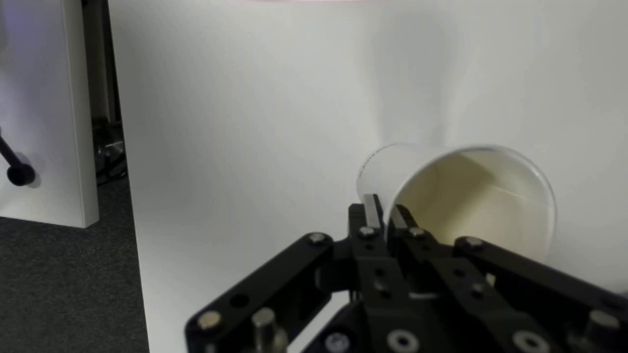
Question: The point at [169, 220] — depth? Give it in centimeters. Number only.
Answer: 39.2

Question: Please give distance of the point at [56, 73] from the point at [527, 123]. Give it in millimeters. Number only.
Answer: 464

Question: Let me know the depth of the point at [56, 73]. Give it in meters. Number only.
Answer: 0.336

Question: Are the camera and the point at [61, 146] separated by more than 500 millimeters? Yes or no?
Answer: no

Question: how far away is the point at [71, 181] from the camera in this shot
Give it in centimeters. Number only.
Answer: 36.9

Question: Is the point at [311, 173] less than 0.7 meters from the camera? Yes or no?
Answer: yes

